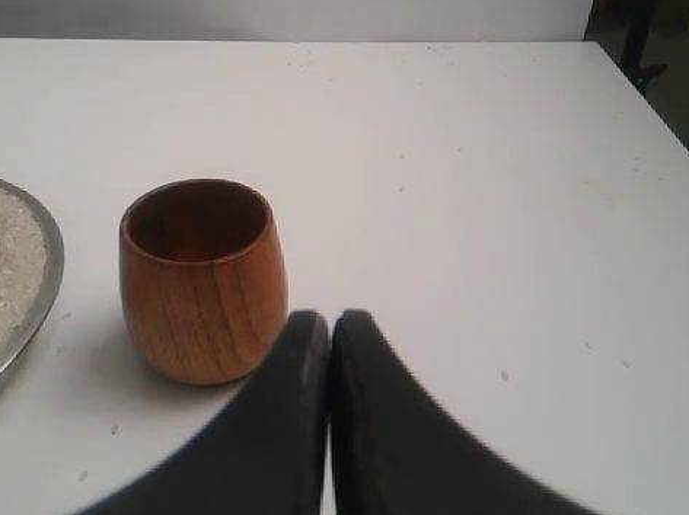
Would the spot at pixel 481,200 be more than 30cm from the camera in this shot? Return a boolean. true
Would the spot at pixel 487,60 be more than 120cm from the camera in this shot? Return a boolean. false
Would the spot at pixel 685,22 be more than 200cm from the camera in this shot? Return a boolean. true
